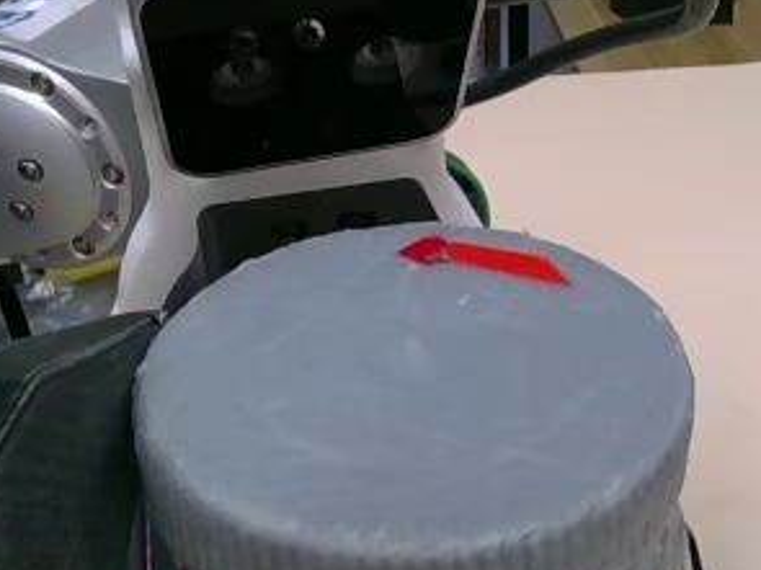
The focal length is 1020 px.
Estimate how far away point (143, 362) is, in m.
0.090
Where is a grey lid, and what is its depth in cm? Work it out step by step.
Location: (393, 444)
Edges: (136, 446), (690, 414)
Size in the image = √((690 - 136)² + (446 - 414)²) = 555 px
Physical size ≈ 4.5 cm
Distance = focal length × physical size / size in the image = 1020 × 4.5 / 555 = 8.3 cm
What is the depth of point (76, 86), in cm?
21.3
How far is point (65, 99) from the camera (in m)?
0.213
